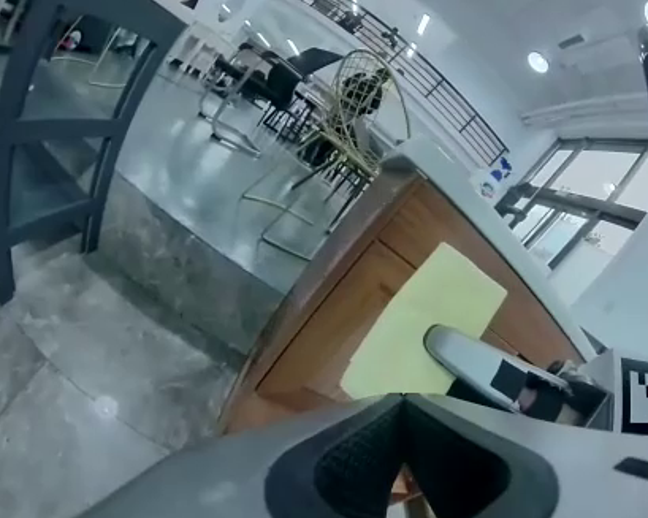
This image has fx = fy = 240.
Between the surface at <297, 260> and the surface at <515, 201>, the one that comes first in depth is the surface at <297, 260>.
The surface at <514, 97> and the surface at <211, 144> sit about 6.7 meters from each other.
The surface at <211, 144> lies at roughly 1.4 meters from the camera.
The depth of the surface at <567, 273> is 2.2 meters.
From the surface at <349, 434> to the surface at <214, 149> it is 1.6 meters.
Of the surface at <349, 434> and the surface at <514, 97>, the camera is farther from the surface at <514, 97>.
Measured point to point, the surface at <515, 201> and the surface at <297, 260> are 5.5 meters apart.
